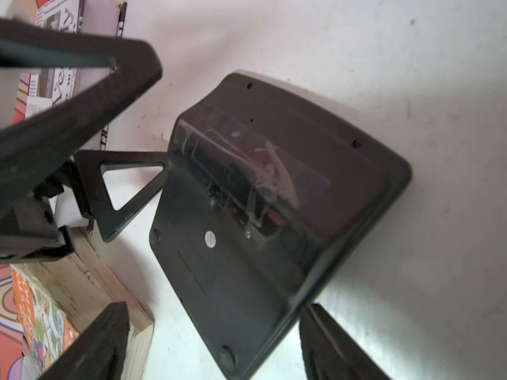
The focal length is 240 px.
Q: How far across, left or right, is the black calculator near (276,227) from the jaws?
[A] left by 1.0 in
[B] right by 1.0 in
A: B
Q: Along the gripper's forward direction, how far do the fingertips have left to the black calculator near (276,227)?
[A] 1.0 in
[B] 1.9 in
A: A
